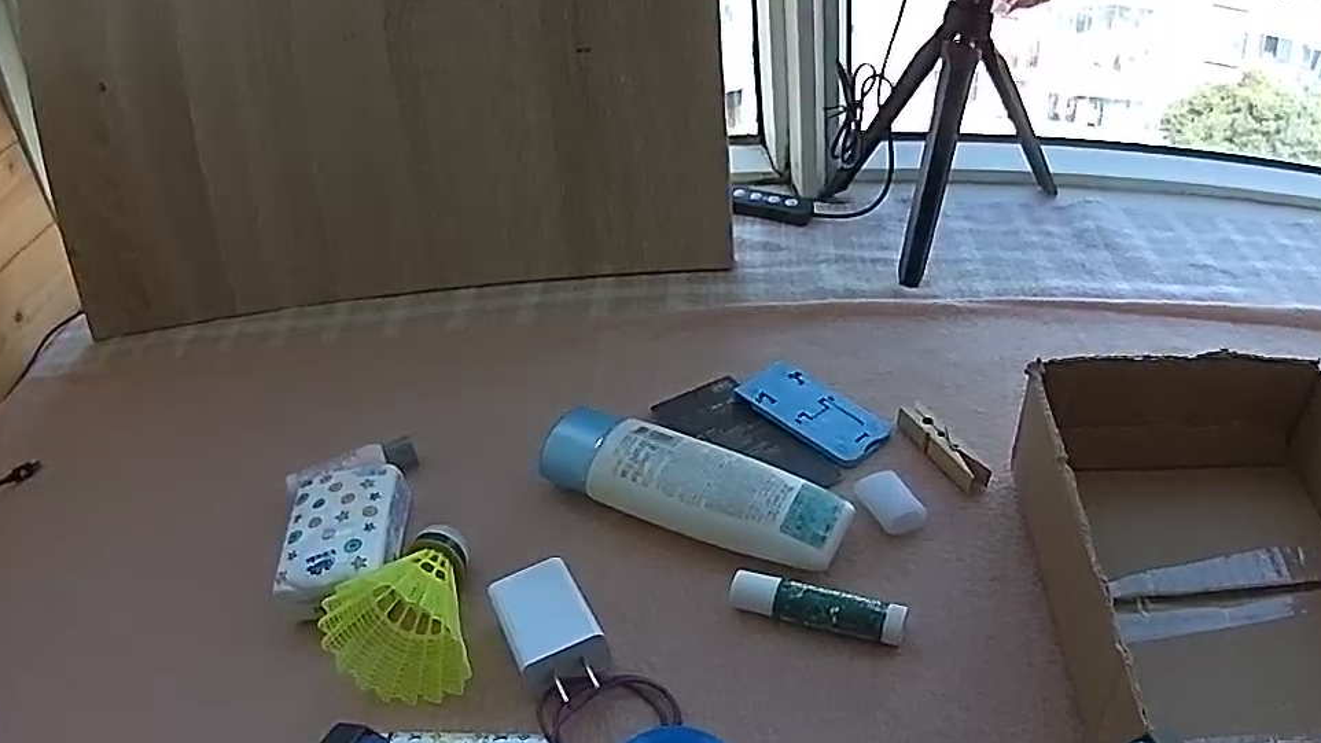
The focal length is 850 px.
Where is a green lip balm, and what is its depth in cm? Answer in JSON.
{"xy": [820, 609], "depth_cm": 32.8}
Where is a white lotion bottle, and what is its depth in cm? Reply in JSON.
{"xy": [701, 488], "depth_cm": 36.0}
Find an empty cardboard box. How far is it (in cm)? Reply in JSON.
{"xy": [1051, 471], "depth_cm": 31.7}
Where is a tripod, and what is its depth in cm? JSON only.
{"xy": [952, 92], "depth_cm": 47.4}
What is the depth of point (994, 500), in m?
0.38
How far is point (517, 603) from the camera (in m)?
0.33
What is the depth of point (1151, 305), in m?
0.49
